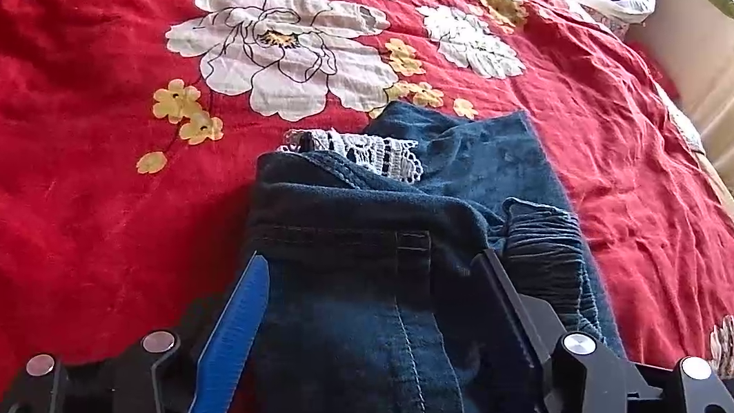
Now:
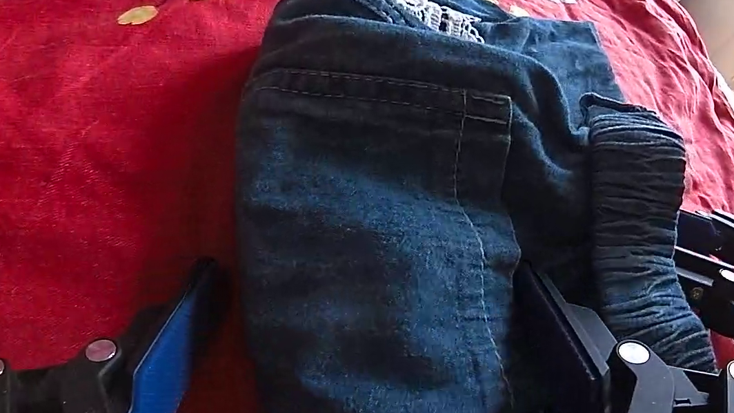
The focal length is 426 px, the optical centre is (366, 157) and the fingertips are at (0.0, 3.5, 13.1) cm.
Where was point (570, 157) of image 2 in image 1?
[490, 264]
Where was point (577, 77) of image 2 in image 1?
[508, 168]
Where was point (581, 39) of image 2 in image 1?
[511, 131]
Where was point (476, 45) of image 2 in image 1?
[406, 189]
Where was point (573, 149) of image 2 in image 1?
[491, 259]
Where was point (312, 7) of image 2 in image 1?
[284, 171]
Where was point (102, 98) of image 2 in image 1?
[139, 242]
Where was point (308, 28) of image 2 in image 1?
[283, 194]
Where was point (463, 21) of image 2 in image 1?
[403, 149]
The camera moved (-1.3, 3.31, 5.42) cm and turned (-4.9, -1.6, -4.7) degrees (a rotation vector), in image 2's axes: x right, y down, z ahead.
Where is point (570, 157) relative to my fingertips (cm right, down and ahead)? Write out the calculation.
Same point in image 1: (490, 264)
Lens distortion: too large to triangulate
Estimated depth ≈ 11.1 cm
Right of the camera ≈ 5.8 cm
Down from the camera ≈ 0.0 cm
From the fingertips = (right, down, depth) - fingertips = (5.8, 0.0, 11.1) - (0.0, 3.5, 13.1) = (5.8, -3.5, -2.0) cm
Between the fingers? no
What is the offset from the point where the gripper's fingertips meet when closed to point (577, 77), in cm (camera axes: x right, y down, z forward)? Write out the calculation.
Same point in image 1: (508, 168)
Lens distortion: too large to triangulate
Estimated depth ≈ 18.9 cm
Right of the camera ≈ 10.4 cm
Down from the camera ≈ -3.9 cm
From the fingertips = (right, down, depth) - fingertips = (10.4, -3.9, 18.9) - (0.0, 3.5, 13.1) = (10.4, -7.4, 5.8) cm
Between the fingers? no
